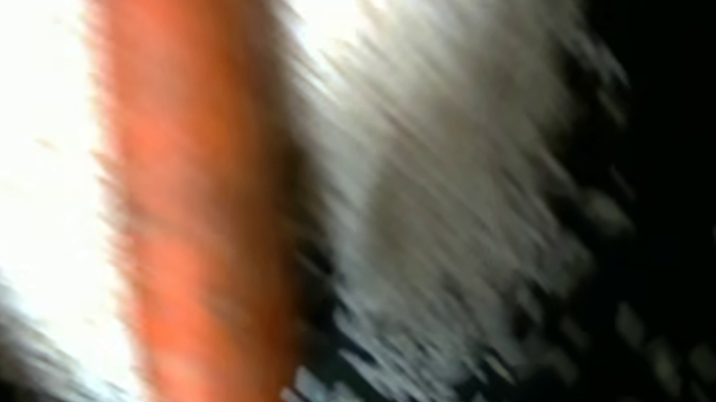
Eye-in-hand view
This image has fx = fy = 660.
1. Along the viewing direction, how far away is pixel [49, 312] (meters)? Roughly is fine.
About 0.13 meters
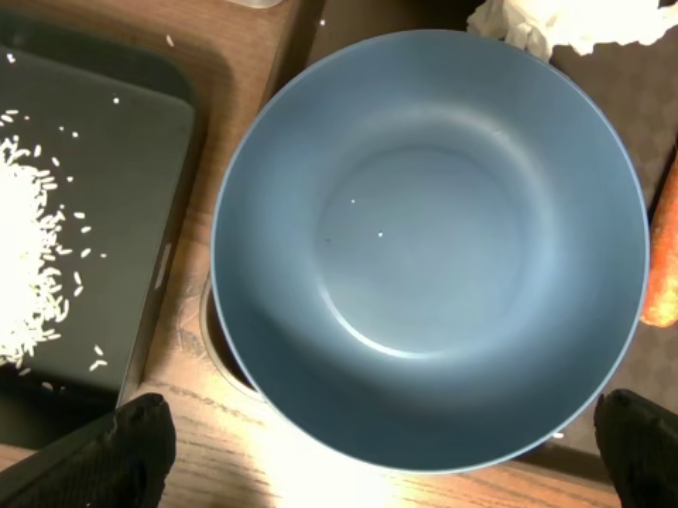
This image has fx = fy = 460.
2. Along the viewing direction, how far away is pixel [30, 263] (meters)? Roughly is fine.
About 0.25 meters
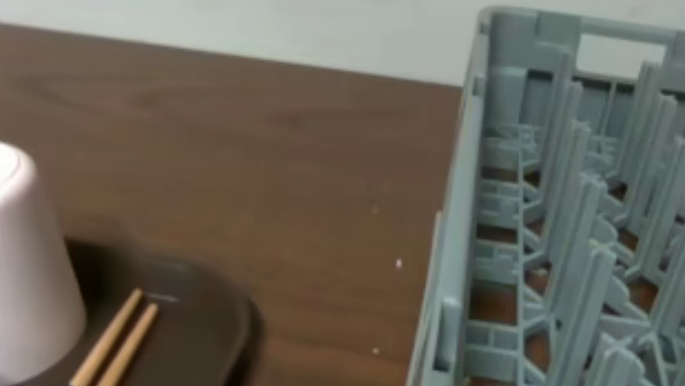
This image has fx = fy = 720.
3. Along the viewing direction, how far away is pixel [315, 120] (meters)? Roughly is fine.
About 0.54 meters
